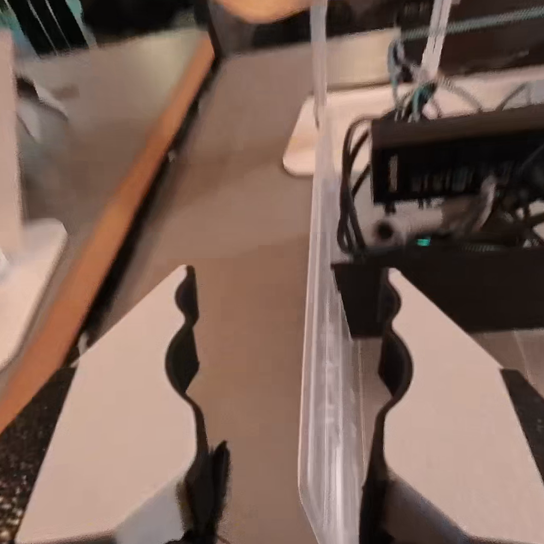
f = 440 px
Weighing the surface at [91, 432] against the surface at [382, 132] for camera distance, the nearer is the surface at [91, 432].
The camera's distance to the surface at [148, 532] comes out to 61 mm.
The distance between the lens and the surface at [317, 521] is 158 mm.
